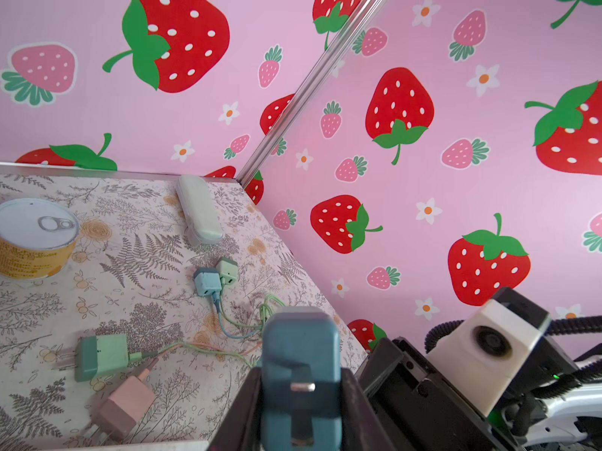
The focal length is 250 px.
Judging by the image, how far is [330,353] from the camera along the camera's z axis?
85 mm

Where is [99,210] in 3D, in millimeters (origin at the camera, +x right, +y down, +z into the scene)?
(-348, -24, 440)

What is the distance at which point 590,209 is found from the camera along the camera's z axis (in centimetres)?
54.1

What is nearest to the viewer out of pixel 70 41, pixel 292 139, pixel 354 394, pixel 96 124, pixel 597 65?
pixel 354 394

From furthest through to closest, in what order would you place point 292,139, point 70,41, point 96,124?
1. point 292,139
2. point 96,124
3. point 70,41

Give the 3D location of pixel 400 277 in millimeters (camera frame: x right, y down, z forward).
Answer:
(290, 145, 727)

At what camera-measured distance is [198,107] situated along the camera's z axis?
57.5cm

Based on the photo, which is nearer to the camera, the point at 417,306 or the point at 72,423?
the point at 72,423

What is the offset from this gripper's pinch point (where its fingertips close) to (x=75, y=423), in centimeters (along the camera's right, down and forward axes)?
(-23.9, 14.2, 16.8)

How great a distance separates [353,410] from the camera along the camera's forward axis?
0.070m

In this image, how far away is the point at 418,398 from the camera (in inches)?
7.48

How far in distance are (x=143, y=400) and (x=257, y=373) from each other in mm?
301

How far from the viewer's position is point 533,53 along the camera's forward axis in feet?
1.810

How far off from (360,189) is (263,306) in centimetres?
42.6

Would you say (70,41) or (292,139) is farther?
(292,139)

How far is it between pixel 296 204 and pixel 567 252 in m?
0.688

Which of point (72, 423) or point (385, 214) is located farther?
point (385, 214)

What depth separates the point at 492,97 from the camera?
23.21 inches

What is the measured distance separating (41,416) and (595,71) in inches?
39.49

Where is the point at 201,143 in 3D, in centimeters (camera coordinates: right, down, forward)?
(-25.8, -19.6, 66.4)

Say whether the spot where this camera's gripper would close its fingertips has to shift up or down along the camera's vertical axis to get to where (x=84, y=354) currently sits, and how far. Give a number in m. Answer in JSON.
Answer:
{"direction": "down", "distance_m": 0.082}

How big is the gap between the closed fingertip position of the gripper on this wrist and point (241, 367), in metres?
0.395

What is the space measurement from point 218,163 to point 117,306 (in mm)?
497

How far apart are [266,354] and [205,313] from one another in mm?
413

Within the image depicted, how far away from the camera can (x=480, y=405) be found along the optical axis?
0.573 ft

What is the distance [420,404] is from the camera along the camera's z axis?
0.618ft

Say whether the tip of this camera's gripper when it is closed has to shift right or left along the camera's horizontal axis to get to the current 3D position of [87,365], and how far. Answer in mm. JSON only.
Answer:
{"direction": "left", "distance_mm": 239}
